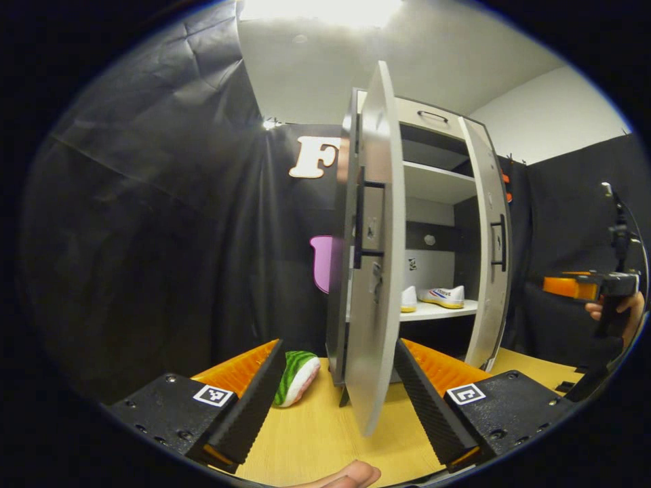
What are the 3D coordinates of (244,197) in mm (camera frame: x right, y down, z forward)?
(-366, -235, 907)

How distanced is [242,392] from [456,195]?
33.31 inches

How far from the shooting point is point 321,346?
3.061 ft

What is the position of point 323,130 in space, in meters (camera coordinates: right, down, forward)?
(-0.019, -0.702, 1.034)

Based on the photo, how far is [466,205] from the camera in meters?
0.71

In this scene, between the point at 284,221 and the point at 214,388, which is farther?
the point at 284,221

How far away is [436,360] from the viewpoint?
10.1 cm

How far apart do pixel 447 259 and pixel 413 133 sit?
54.3cm

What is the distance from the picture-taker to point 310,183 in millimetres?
993

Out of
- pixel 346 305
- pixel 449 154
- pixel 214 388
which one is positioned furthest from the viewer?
pixel 449 154

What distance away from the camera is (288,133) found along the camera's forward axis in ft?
3.38

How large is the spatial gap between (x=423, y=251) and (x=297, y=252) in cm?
53.8

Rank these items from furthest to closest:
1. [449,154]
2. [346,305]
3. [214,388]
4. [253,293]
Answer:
1. [253,293]
2. [449,154]
3. [346,305]
4. [214,388]

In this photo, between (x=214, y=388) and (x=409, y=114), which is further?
(x=409, y=114)

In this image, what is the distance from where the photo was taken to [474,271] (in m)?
0.65

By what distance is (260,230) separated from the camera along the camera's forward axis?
96.5cm

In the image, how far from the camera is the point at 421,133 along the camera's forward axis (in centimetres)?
59.3

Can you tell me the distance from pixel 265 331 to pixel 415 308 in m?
0.74

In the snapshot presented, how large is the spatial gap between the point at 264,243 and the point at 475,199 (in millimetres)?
922

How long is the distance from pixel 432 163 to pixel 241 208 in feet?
2.78

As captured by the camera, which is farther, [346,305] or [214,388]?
[346,305]

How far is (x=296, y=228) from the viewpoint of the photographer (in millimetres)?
977

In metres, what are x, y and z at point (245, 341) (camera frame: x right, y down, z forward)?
(-0.371, 0.503, 0.854)
